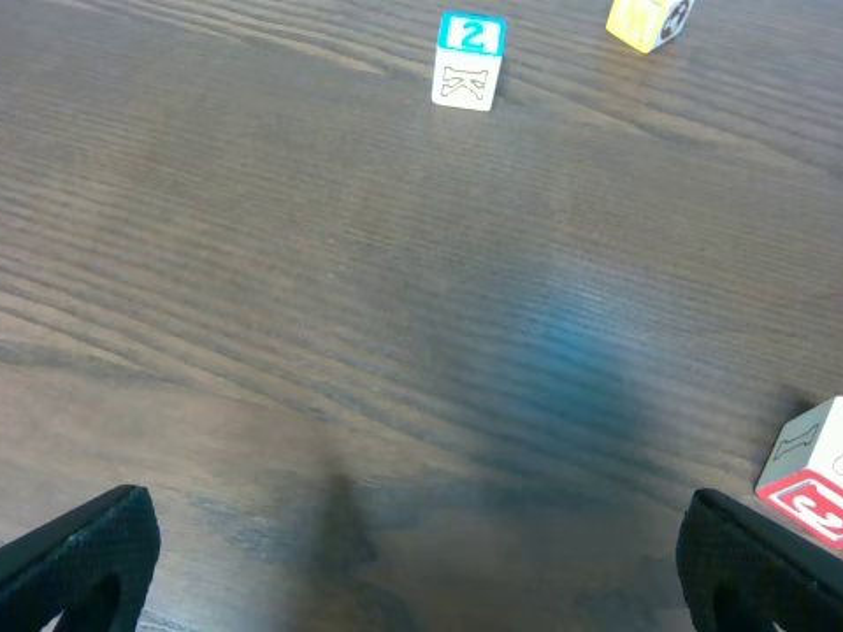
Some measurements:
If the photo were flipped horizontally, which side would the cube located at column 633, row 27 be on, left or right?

left

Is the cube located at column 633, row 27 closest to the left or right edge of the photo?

right

